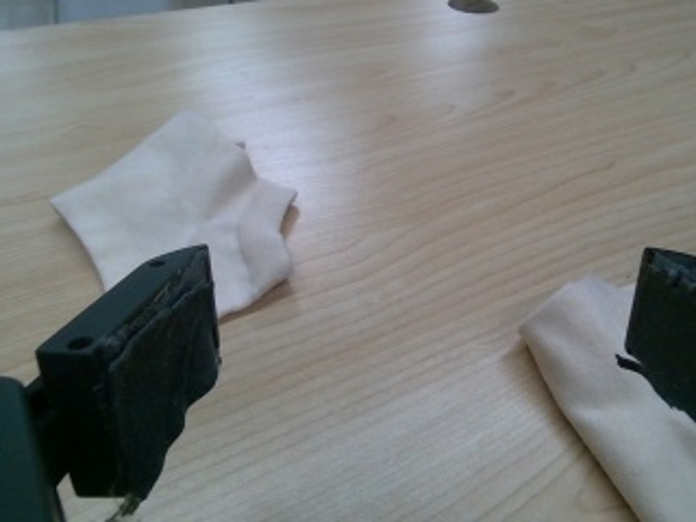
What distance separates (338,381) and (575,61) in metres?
0.328

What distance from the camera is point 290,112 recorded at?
0.297 meters

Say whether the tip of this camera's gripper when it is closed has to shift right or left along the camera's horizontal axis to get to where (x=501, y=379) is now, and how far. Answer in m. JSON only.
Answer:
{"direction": "right", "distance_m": 0.038}

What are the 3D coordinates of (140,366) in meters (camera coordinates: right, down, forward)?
(-0.030, 0.015, 0.070)

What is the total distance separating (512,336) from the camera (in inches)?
6.94

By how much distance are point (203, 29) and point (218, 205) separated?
25.2 cm

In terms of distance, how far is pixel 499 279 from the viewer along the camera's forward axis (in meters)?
0.197

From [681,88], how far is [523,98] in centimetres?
12.5

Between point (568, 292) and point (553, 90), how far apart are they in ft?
0.707

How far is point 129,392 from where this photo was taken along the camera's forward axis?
68mm

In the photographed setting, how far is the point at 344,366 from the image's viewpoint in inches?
6.62

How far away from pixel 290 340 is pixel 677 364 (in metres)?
0.125

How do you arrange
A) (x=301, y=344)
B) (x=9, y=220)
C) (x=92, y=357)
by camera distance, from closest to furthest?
1. (x=92, y=357)
2. (x=301, y=344)
3. (x=9, y=220)

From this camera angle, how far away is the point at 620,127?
28.6cm

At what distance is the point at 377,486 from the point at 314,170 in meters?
0.163

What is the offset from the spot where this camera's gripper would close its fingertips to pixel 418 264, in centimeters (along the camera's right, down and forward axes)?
(1.5, -0.6, 9.1)

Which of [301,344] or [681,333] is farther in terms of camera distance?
[301,344]

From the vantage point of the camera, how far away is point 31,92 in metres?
0.314

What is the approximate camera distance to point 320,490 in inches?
5.46

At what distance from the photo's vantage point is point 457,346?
0.173 meters

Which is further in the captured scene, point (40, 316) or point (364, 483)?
point (40, 316)

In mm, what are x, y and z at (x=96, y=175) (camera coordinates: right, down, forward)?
(-129, -44, 250)

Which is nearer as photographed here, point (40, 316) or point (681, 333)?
point (681, 333)

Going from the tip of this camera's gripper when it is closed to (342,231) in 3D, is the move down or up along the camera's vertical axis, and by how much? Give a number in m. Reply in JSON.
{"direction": "up", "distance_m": 0.021}

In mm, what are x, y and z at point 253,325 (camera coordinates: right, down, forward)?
(-35, 24, 181)

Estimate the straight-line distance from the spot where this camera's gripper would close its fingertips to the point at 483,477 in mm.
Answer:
69

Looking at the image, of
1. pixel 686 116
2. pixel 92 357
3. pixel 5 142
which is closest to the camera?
pixel 92 357
